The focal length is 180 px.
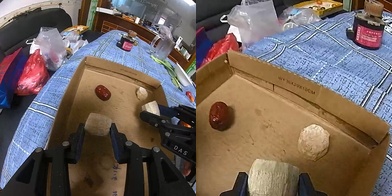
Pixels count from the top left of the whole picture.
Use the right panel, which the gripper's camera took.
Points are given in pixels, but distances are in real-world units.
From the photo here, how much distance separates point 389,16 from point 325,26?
0.868ft

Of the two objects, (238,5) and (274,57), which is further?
(238,5)

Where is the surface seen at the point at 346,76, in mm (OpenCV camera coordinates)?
(65, -29, 210)

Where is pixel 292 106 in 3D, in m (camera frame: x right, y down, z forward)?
(-0.001, 0.009, 0.188)

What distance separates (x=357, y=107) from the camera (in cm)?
14.3

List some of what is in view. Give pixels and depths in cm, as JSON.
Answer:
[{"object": "box", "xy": [303, 91], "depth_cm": 17.2}]

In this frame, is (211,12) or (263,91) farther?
(211,12)

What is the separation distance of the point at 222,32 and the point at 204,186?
2.978 feet

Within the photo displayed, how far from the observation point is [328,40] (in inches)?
11.52

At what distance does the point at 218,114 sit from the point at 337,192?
5.19 inches

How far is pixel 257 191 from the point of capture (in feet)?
0.298

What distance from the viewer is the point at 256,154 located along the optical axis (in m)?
0.149

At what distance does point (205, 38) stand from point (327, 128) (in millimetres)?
616

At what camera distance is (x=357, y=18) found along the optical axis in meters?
0.274

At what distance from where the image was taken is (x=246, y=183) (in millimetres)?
96

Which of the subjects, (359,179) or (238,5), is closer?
(359,179)

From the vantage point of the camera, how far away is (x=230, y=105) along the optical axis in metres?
0.189

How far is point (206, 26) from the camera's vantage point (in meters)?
0.800
